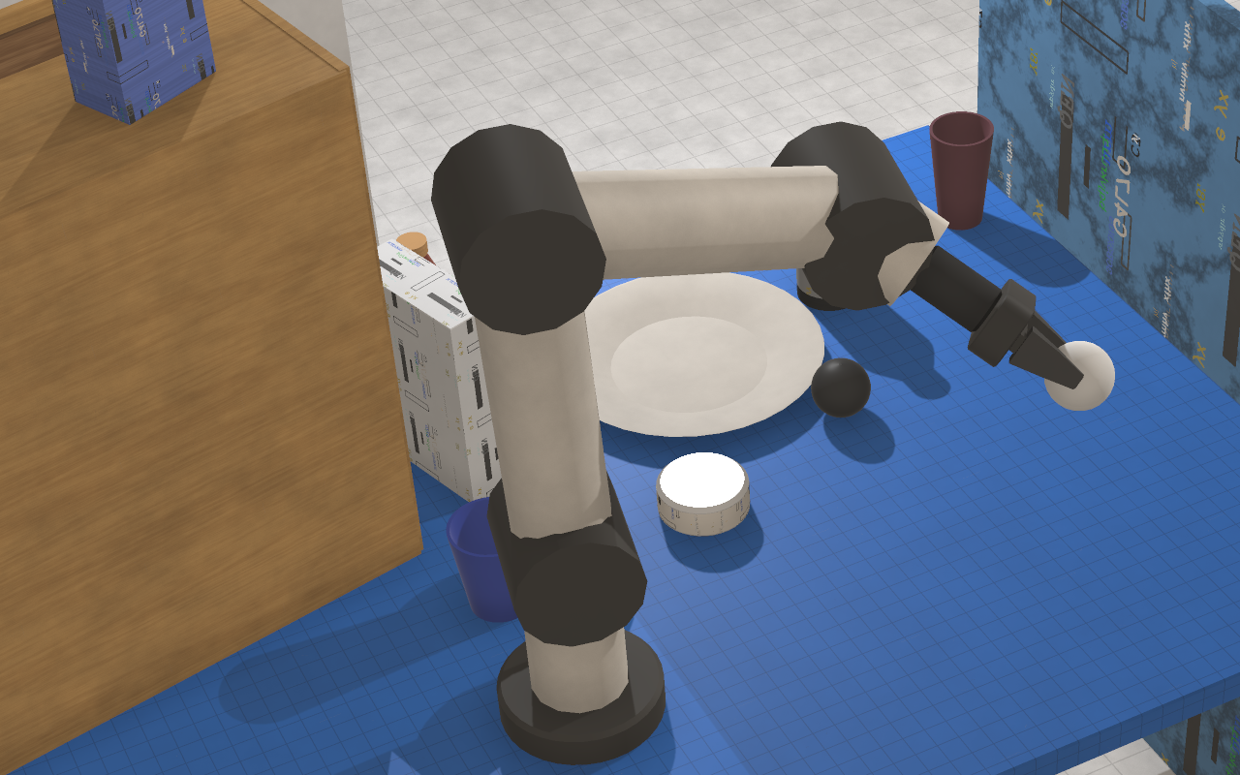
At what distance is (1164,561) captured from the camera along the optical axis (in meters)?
2.296

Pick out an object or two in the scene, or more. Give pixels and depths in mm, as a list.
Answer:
- can [702, 494]: 2356 mm
- ball [841, 387]: 2446 mm

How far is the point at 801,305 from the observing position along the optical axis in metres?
2.593

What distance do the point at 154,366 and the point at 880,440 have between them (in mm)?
726

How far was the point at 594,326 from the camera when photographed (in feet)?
8.532

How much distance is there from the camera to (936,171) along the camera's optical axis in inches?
105.53

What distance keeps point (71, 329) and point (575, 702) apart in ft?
1.675

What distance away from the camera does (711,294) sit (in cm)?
263.3

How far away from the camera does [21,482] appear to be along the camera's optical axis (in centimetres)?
205.1

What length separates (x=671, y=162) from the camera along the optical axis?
13.299 ft

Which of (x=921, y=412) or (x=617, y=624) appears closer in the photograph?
(x=617, y=624)

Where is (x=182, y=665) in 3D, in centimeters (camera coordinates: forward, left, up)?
(225.3, 37.9, -24.0)

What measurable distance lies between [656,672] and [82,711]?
48.8 cm

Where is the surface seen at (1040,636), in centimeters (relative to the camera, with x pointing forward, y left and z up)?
(223.3, -36.1, -21.4)

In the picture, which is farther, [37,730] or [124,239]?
[37,730]

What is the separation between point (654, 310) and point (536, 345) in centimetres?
72.1

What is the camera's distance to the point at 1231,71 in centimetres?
241.8
